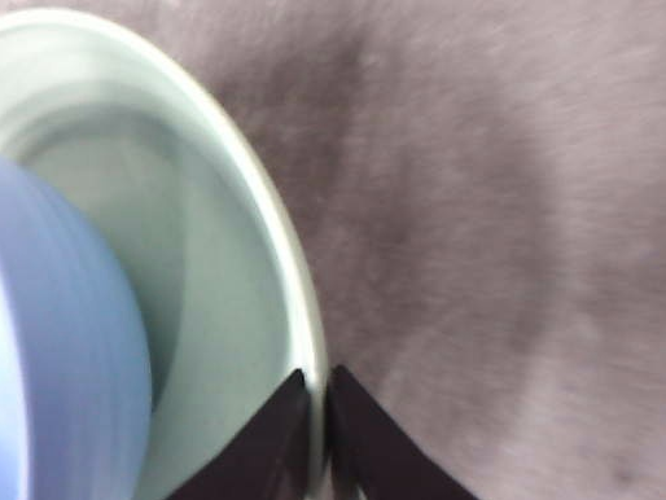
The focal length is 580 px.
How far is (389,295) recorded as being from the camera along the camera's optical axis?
20.9 centimetres

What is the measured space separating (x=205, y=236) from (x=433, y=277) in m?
0.084

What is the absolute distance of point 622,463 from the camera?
0.546 feet

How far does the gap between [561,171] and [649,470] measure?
0.298ft

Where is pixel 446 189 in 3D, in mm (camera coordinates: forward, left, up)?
(207, -40, 21)

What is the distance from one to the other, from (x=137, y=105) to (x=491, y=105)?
0.390 feet

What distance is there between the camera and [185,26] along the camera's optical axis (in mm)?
292

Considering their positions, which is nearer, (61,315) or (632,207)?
(61,315)

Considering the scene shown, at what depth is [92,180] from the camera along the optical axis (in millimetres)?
181

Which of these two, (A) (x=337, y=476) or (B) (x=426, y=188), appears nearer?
(A) (x=337, y=476)

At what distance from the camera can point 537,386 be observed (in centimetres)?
18.1

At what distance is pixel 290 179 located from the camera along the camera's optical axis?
24.0cm

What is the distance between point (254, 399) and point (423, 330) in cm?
7.6

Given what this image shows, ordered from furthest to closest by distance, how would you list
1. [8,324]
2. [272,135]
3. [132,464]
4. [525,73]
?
[272,135] → [525,73] → [132,464] → [8,324]

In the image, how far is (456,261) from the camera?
0.655ft

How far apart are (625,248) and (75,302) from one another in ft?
0.496

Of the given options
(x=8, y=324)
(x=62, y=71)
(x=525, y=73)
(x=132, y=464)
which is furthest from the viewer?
(x=525, y=73)

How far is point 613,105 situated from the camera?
187 mm

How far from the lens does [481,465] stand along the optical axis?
0.184 m

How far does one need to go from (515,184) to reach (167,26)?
7.91 inches

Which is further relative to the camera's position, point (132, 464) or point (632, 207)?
point (632, 207)

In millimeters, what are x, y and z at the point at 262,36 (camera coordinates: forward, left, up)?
(266, 32, 97)

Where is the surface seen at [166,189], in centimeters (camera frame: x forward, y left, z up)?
(16.5, 4.7, 1.7)
